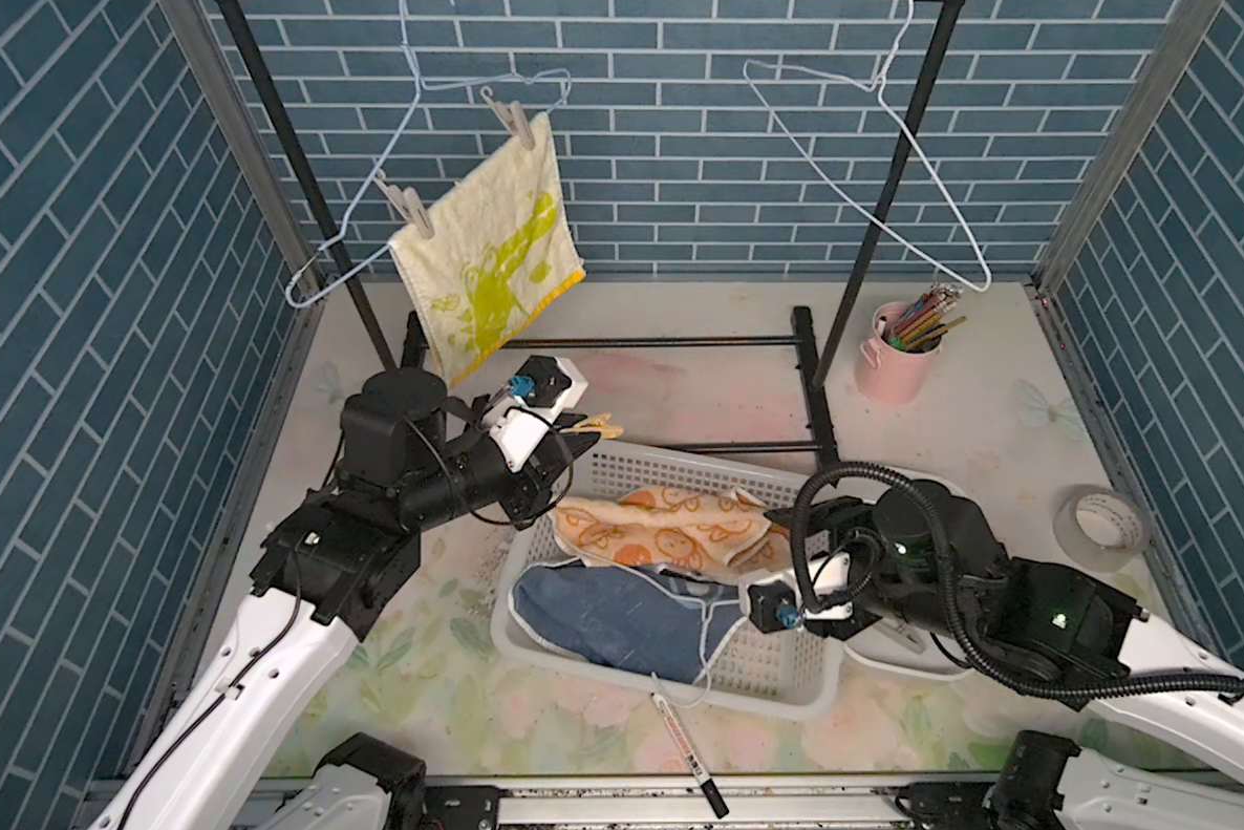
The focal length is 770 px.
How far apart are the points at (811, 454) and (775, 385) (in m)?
0.121
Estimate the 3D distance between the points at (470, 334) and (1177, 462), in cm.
89.6
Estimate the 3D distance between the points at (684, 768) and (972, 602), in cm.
41.0
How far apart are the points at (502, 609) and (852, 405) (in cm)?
56.9
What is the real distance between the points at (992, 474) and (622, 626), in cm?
53.4
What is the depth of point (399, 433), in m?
0.513
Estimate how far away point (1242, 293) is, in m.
0.870
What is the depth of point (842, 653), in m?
0.782
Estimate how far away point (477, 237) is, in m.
0.819
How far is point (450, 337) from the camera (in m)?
0.857
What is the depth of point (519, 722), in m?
0.820
